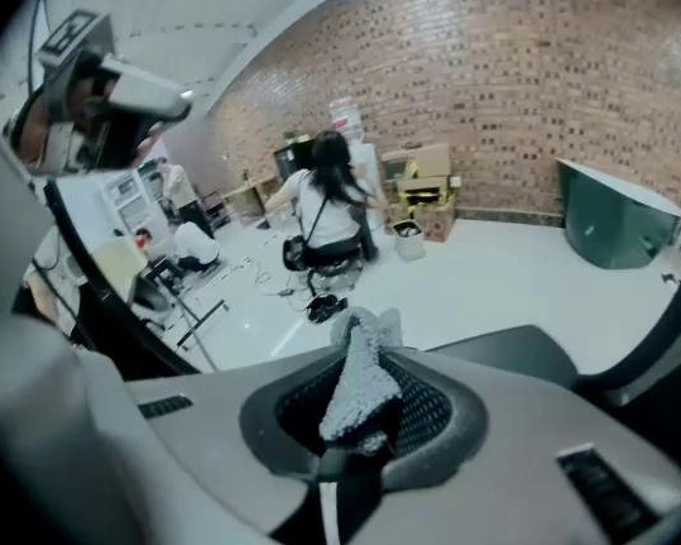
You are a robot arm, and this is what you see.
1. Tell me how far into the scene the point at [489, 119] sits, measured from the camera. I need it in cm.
approximately 92.1cm
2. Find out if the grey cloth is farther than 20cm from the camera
nope
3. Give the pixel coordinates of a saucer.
There isn't a saucer in this view.
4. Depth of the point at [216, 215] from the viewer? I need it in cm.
approximately 441.2cm
